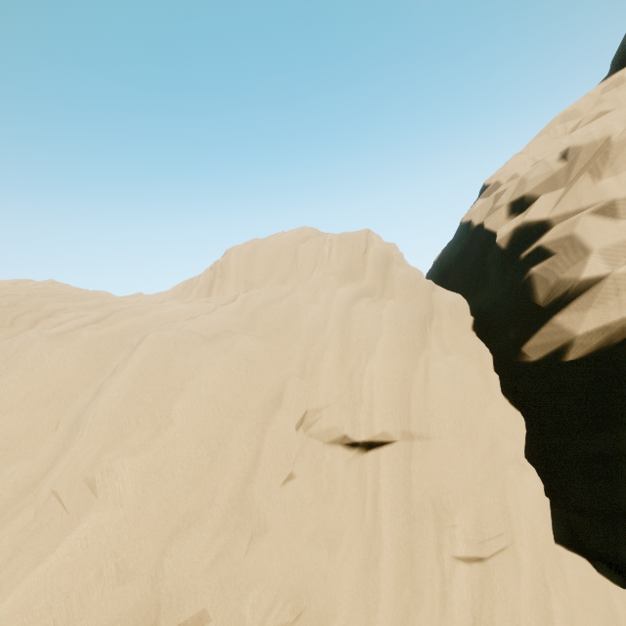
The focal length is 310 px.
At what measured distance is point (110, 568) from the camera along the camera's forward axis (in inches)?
198

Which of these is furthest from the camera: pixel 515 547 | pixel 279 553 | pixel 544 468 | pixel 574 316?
pixel 544 468

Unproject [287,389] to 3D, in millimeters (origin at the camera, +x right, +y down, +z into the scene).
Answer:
(-660, 1956, 7973)

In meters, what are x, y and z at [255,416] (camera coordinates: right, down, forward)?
(-1.31, 2.36, 7.17)

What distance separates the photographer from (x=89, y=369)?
7480 mm

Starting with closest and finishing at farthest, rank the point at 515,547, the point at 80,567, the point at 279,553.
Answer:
the point at 80,567, the point at 279,553, the point at 515,547

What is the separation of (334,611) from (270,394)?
4.50 metres

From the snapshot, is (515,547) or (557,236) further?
(557,236)

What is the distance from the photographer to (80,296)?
15680 mm

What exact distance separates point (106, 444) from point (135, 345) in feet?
7.10

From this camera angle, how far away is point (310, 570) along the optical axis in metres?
6.45

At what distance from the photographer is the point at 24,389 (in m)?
6.86

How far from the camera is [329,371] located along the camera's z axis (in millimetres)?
8781

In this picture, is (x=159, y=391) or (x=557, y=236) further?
(x=557, y=236)

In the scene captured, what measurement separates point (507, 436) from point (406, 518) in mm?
3726

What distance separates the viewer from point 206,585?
5176 millimetres

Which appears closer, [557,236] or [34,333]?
[34,333]

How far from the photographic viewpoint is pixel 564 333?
28.9ft

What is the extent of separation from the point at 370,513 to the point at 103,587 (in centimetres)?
556

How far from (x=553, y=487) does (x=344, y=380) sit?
826cm

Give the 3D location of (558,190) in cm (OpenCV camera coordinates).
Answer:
(815, -407, 1038)

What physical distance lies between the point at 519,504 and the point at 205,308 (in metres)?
10.1

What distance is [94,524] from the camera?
5.11 meters
